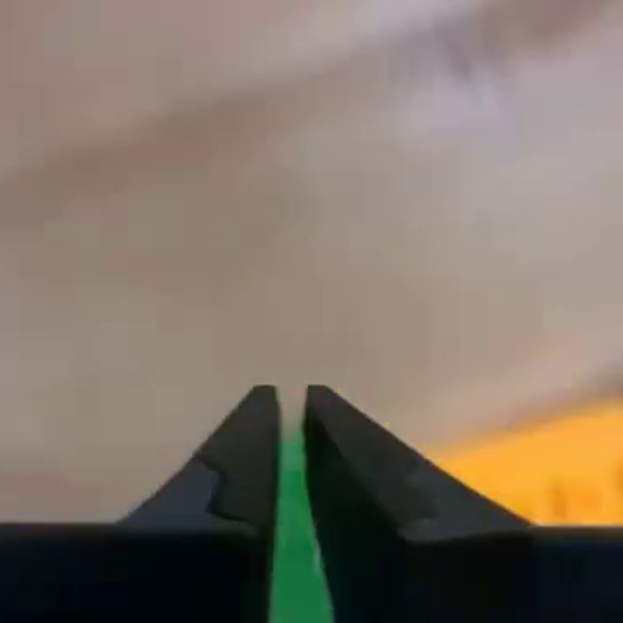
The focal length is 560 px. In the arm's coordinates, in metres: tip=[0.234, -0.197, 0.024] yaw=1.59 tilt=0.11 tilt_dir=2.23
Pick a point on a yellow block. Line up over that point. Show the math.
Yellow block: at (575, 469)
Spot straight below the gripper: (271, 354)
Offset right in the image ≈ 0.077 m
Offset up in the image ≈ -0.028 m
Image right, in the arm's axes = (cos(yaw), sin(yaw)) = (cos(1.59), sin(1.59)) = (-0.019, 1.000)
Image up, in the arm's axes = (-sin(yaw), cos(yaw)) = (-1.000, -0.019)
Move = offset right · image right + offset up · image up = 0.077 · (-0.019, 1.000) + (-0.028) · (-1.000, -0.019) = (0.027, 0.078) m
New position = tip + move = (0.234, -0.197) + (0.027, 0.078) = (0.261, -0.119) m
Distance to move = √(0.027² + 0.078²) = 0.083 m
Lined up already (within 0.02 m)? 0.083 ≥ 0.02, so no
